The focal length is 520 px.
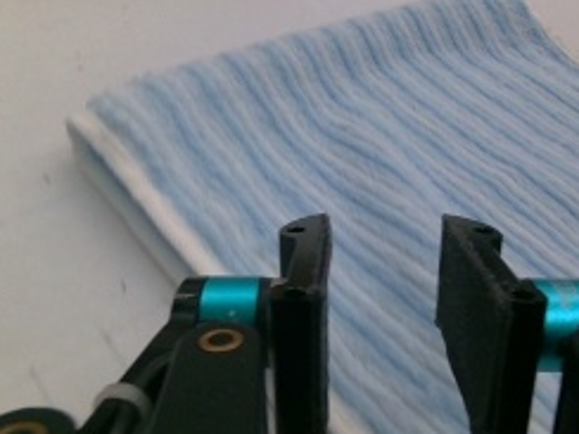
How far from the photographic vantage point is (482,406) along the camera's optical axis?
0.077 metres

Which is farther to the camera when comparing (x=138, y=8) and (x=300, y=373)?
(x=138, y=8)

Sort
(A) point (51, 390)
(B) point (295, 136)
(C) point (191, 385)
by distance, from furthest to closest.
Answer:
(B) point (295, 136), (A) point (51, 390), (C) point (191, 385)

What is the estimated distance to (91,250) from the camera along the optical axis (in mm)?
171

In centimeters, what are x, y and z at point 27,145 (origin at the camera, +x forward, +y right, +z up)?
(20.1, -9.7, 2.6)

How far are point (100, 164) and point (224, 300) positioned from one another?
12.9 centimetres

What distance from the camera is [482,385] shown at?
0.254 ft

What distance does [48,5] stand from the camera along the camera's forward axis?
0.898 feet

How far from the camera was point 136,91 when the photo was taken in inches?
8.23

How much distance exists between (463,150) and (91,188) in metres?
0.157

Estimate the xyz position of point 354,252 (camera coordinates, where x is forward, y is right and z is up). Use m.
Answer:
(0.181, 0.023, -0.013)

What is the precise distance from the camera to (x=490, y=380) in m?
0.074

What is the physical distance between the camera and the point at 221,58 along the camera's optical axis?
0.766 ft

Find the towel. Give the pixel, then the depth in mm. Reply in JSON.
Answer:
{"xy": [497, 105], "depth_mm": 262}

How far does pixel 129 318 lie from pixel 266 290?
87mm

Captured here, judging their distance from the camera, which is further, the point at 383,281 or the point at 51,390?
the point at 383,281

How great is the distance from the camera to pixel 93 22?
26.9 centimetres

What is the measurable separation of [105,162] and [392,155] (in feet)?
0.377
